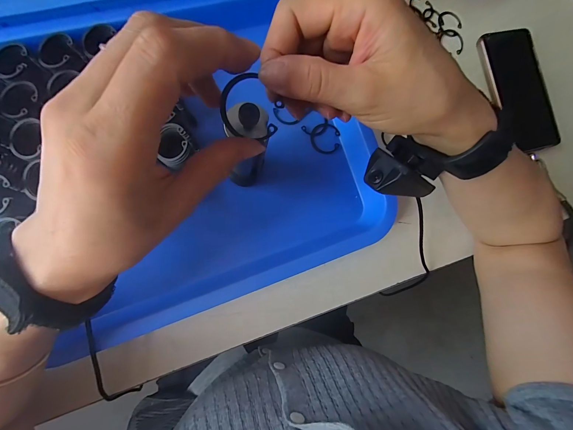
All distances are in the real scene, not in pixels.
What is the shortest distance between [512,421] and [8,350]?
319mm

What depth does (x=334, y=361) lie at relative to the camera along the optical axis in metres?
0.261

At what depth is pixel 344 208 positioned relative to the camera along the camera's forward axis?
1.024ft

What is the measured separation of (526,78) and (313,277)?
0.402 meters

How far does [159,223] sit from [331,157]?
231 millimetres

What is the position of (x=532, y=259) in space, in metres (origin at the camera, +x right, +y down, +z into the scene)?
(0.236, 0.043, 0.258)

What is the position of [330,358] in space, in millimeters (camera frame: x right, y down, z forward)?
(43, 142, 266)

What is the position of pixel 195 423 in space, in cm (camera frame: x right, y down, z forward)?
(-7.5, 17.2, 22.3)

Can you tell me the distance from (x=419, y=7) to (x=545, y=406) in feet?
1.431

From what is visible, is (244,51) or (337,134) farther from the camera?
(337,134)

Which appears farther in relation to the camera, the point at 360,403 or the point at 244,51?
the point at 360,403

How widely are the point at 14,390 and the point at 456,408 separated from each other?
0.327 m

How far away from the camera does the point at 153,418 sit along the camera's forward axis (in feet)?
1.239

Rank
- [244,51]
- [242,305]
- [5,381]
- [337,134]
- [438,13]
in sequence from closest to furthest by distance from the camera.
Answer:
[244,51] < [5,381] < [242,305] < [337,134] < [438,13]

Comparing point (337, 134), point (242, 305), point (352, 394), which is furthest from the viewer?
point (337, 134)

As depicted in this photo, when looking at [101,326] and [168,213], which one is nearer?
[168,213]

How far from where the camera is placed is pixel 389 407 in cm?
21.0

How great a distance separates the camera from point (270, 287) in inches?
11.65

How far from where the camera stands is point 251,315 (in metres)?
0.289

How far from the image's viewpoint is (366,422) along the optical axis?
0.659 feet

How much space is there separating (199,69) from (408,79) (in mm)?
99

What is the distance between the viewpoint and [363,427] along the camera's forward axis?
19.8cm

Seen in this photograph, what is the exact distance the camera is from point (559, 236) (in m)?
0.251
